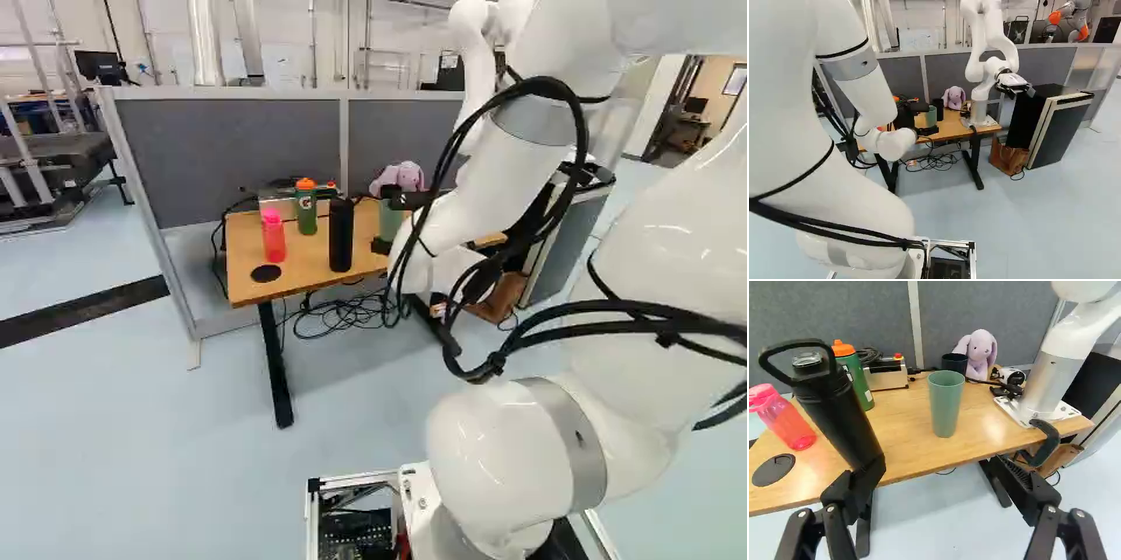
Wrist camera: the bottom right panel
Find out if the purple plush rabbit seen at (981,350) is farther than 130 cm from the camera
a) Yes b) No
b

The spot at (902,456) or the black cup seen at (955,363), which one's closer?
a) the spot at (902,456) b) the black cup seen at (955,363)
a

Say which is nearer to the lens: the tall black bottle seen at (843,414) or the wooden table seen at (902,449).
a) the tall black bottle b) the wooden table
a

Along the viewing direction, how far away is the pink bottle seen at (787,420)?
a) 31 cm b) 63 cm c) 272 cm d) 131 cm
a

Distance from the pink bottle seen at (787,420) to the black hook seen at (1045,443)?
a) 129 cm b) 67 cm
b

